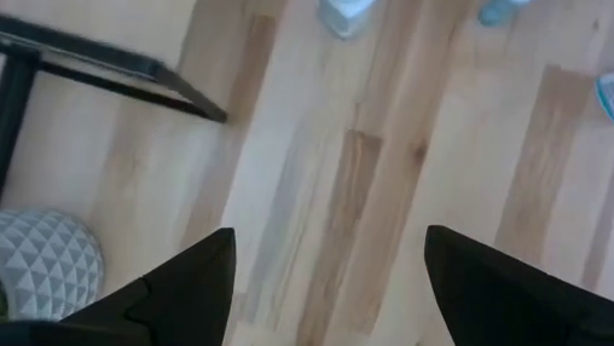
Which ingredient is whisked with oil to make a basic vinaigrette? Vinegar
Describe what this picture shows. Two dark gripper fingers reach over a striped wooden surface, with a grey-white pot with a triangle pattern at the lower left, a black frame at the upper left and a few bluish objects along the top and right edges.
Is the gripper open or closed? Open
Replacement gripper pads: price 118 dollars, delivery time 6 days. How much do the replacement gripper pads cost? The replacement gripper pads cost 118 dollars.
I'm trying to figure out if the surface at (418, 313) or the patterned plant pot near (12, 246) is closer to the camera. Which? The patterned plant pot near (12, 246).
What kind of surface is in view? A light wooden surface with plank strips
